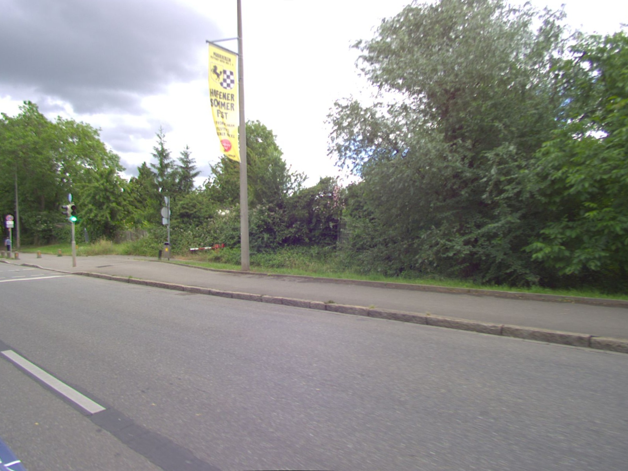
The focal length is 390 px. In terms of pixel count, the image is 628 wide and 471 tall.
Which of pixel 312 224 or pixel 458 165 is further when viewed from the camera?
pixel 312 224

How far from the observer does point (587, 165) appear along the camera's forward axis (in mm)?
8998

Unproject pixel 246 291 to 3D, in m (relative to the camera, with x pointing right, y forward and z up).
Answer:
(-1.80, 10.36, -1.44)

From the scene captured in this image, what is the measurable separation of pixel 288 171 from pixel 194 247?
812 cm

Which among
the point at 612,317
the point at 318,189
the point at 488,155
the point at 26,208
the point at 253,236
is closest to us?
the point at 612,317

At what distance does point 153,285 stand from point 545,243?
11381 millimetres

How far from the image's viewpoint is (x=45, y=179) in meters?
43.6

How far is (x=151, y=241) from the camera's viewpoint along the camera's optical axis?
28583mm

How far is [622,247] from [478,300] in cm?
324

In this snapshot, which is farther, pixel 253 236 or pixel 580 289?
pixel 253 236

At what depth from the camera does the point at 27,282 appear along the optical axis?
1511 centimetres

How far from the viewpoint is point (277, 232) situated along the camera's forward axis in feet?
82.9

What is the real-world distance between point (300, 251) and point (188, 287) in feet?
44.8

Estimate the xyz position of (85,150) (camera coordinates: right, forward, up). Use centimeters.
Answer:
(-2716, 4499, 982)

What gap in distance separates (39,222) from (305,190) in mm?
37469

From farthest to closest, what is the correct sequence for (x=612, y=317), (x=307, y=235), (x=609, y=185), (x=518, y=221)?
(x=307, y=235), (x=518, y=221), (x=609, y=185), (x=612, y=317)

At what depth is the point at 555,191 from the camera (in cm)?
913

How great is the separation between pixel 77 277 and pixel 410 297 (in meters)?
14.6

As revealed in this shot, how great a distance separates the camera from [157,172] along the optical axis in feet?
104

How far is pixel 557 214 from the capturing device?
10.6 metres

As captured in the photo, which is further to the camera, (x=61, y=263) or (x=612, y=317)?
(x=61, y=263)

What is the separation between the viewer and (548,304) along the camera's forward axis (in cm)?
737

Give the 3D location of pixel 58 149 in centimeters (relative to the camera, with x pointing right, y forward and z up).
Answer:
(-2811, 4138, 916)
